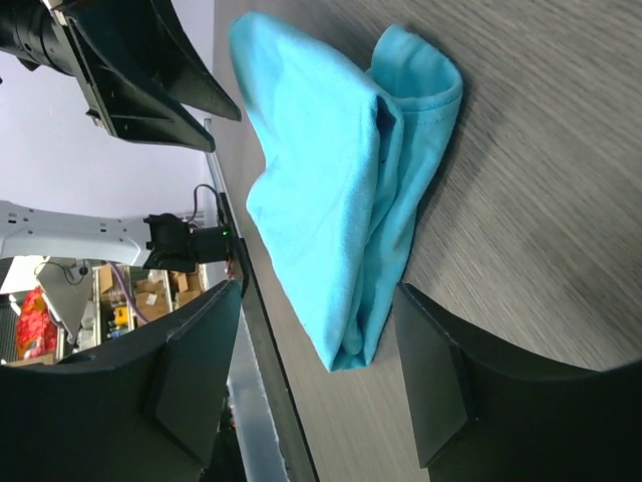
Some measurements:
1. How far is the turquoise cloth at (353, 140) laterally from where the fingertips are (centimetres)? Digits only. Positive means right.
1.7
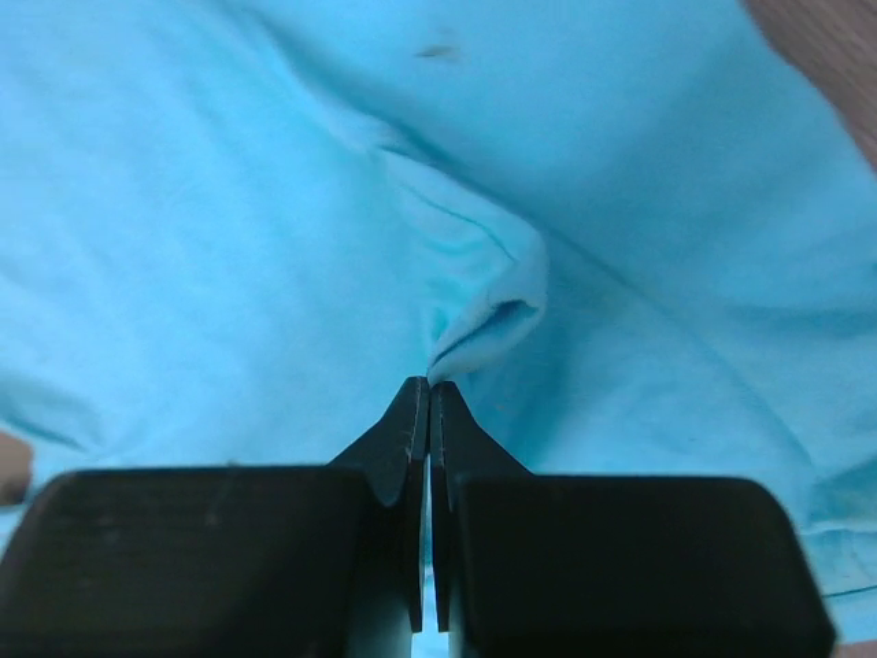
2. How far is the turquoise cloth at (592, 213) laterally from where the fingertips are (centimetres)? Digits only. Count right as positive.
4.9
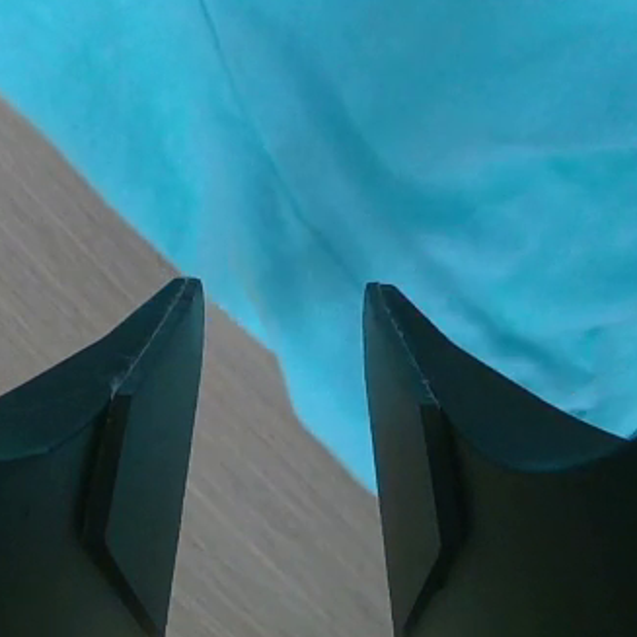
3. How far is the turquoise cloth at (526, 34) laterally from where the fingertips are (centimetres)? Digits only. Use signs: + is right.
5.9
